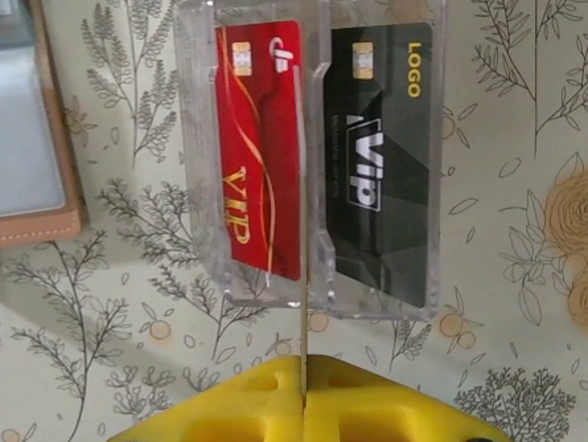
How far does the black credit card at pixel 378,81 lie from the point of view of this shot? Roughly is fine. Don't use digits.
Fifteen centimetres.

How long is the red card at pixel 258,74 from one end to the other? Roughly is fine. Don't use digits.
Eight centimetres.

